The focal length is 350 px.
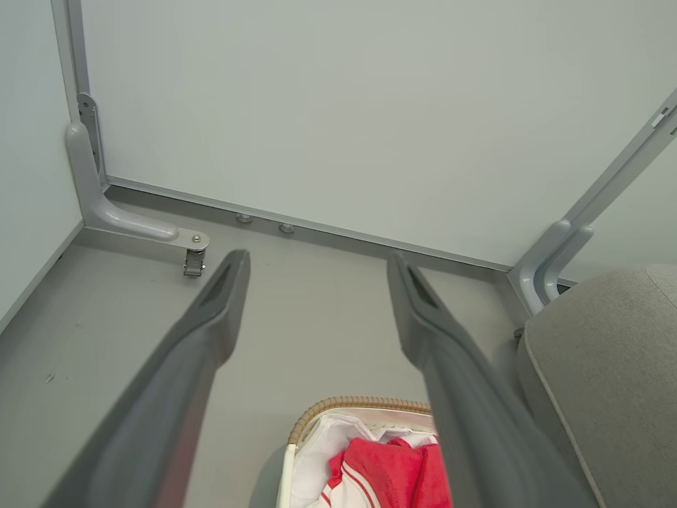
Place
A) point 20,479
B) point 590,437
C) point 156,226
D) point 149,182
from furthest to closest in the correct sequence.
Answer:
point 149,182, point 156,226, point 590,437, point 20,479

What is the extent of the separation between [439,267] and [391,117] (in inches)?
17.57

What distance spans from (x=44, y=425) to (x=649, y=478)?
738mm

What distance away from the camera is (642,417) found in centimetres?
44.0

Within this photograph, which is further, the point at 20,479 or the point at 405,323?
the point at 20,479

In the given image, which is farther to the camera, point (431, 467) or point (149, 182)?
point (149, 182)

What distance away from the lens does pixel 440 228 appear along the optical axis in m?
0.769

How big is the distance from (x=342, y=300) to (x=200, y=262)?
0.953 ft

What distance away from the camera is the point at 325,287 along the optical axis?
72.7 centimetres

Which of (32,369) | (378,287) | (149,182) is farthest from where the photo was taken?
(378,287)

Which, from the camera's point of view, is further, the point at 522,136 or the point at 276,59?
the point at 522,136

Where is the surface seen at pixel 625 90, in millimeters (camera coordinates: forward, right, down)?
(585, 480, -273)

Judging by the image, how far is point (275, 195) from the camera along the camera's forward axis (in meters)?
0.686

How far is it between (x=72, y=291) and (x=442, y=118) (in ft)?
2.264

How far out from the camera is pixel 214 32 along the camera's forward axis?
47.9cm

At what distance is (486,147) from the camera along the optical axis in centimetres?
64.0

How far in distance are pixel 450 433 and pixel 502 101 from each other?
2.113ft

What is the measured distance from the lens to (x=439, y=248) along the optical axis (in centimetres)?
80.9

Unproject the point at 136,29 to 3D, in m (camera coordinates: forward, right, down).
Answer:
(0.465, -0.297, -0.333)

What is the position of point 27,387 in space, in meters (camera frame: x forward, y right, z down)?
(0.422, -0.416, 0.181)

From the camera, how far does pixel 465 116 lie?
23.59 inches

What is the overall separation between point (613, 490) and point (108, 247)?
2.813 ft

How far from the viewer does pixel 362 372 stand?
61.5cm
